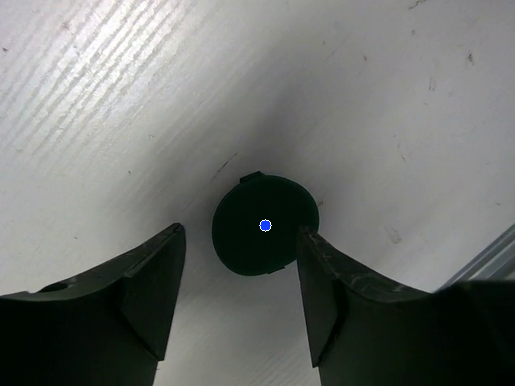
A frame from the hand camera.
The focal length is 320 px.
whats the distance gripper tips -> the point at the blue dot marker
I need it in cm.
1.3 centimeters

